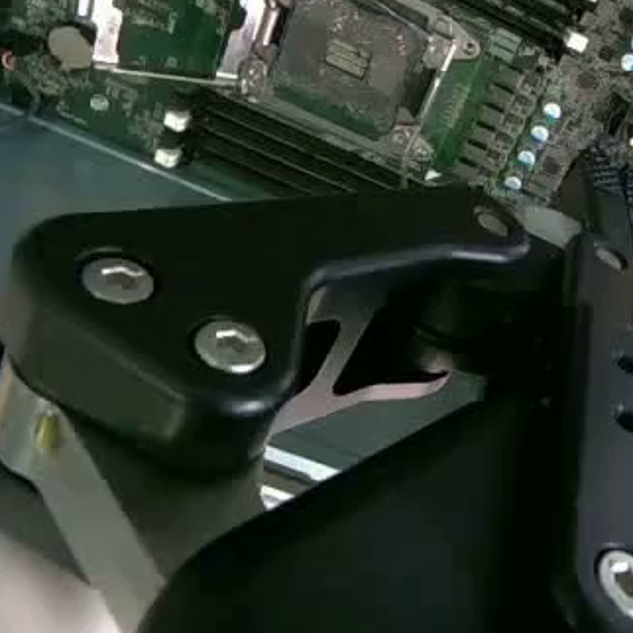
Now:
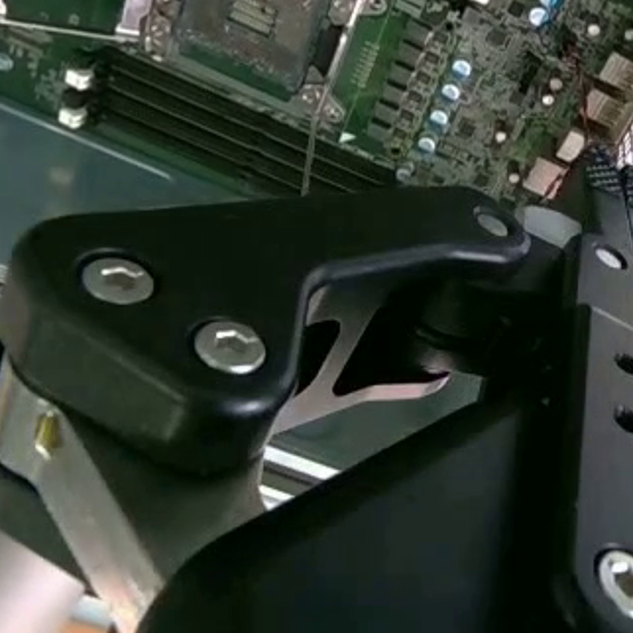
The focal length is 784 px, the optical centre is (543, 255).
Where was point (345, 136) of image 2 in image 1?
[431, 174]
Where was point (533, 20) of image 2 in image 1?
[625, 65]
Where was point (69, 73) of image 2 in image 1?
[168, 116]
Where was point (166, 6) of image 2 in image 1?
[264, 51]
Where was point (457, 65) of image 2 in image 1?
[547, 108]
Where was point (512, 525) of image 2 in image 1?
on the gripper
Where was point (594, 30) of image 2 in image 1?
out of view
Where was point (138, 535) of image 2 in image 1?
on the gripper
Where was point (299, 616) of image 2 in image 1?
on the gripper
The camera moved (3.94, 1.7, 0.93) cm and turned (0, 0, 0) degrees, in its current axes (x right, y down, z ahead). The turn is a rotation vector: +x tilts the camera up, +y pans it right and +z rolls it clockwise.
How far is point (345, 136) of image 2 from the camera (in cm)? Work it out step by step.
Match in image 1: (431, 174)
Lens distortion: small
Corrected for the turn = (431, 174) rotated by (0, 0, 0) degrees = (431, 174)
Parallax in x = 431 - 345 = 86 px
Pixels from centre = 431 - 543 = -112 px
Depth = (focal length * move right - pixels from centre * move ahead) / parallax = (784 * 3.94 - (-112) * 0.93) / 86 = (3088.96 - (-104.16)) / 86 = 3193.12 / 86 = 37.1 cm
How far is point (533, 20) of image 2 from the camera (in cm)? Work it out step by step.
Match in image 1: (625, 65)
Lens distortion: small
Corrected for the turn = (625, 65) rotated by (0, 0, 0) degrees = (625, 65)
Parallax in x = 625 - 533 = 92 px
Pixels from centre = 625 - 543 = 82 px
Depth = (focal length * move right - pixels from centre * move ahead) / parallax = (784 * 3.94 - 82 * 0.93) / 92 = (3088.96 - 76.26) / 92 = 3012.7 / 92 = 32.7 cm
